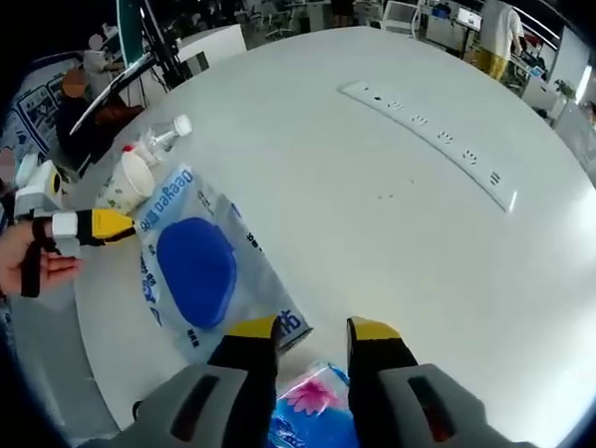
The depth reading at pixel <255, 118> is 26.7 centimetres.
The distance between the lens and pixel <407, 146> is 20.7 centimetres.
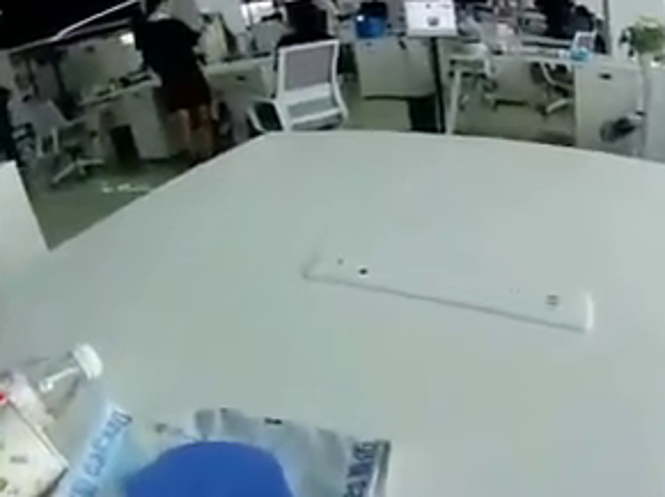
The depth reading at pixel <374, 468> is 26.4 centimetres.
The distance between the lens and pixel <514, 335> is 39.3 centimetres.
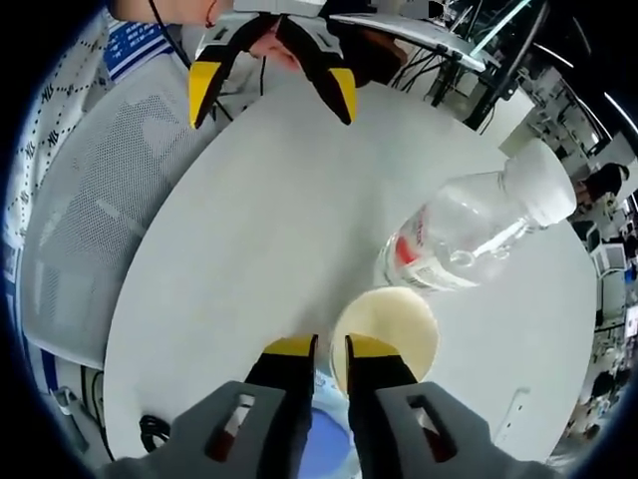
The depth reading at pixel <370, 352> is 8.4 centimetres.
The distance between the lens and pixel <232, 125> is 25.4 centimetres.
